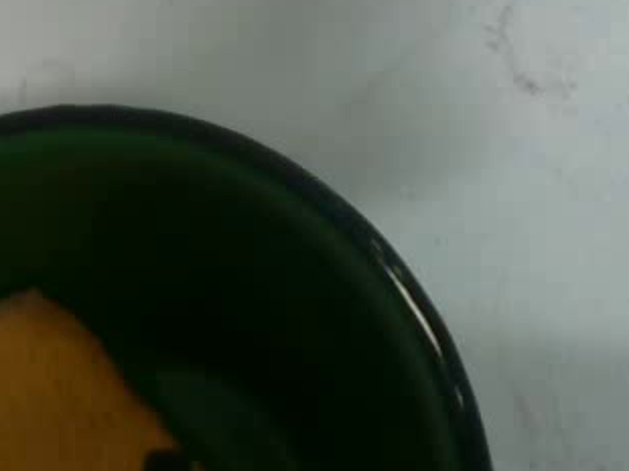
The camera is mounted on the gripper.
please estimate depth for the spot at (x=266, y=151)
In centimetres, please. Roughly is fine. 23 centimeters.
The spot at (x=414, y=214) is further than the spot at (x=234, y=187) by how much? In centimetres, please. Roughly is fine. 5 centimeters.
Estimate the camera's range to the spot at (x=554, y=78). In centimetres, please. Roughly is fine. 28 centimeters.
